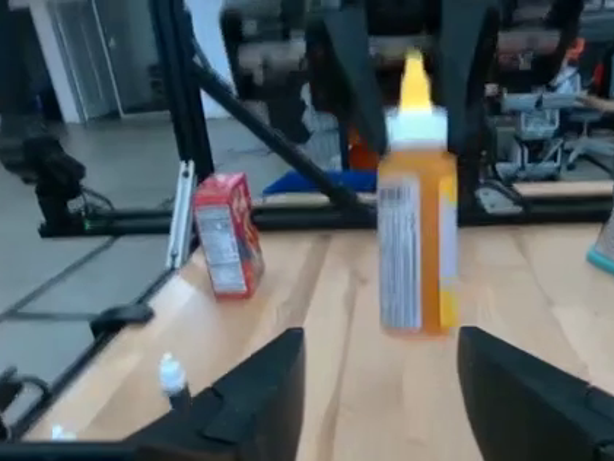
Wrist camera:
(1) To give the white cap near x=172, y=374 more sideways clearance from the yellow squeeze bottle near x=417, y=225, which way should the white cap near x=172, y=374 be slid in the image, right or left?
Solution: left
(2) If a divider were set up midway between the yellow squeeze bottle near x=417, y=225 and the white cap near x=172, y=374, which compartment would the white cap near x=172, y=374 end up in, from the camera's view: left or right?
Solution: left
